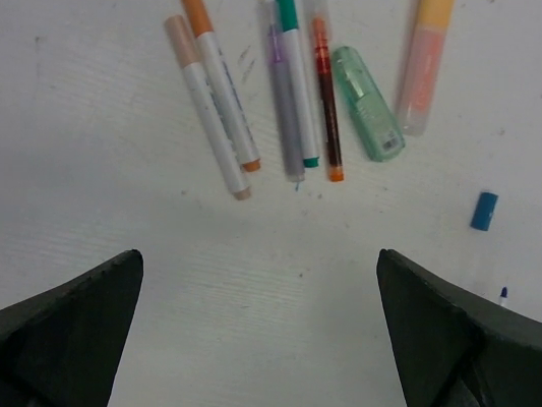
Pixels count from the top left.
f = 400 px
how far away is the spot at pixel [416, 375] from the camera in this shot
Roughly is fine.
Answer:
4in
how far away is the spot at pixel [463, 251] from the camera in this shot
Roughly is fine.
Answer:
13in
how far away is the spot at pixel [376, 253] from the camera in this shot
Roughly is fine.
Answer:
12in
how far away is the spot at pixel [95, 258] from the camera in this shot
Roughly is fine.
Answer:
10in
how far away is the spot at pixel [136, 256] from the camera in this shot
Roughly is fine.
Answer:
6in
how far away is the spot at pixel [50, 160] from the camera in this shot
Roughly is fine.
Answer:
10in
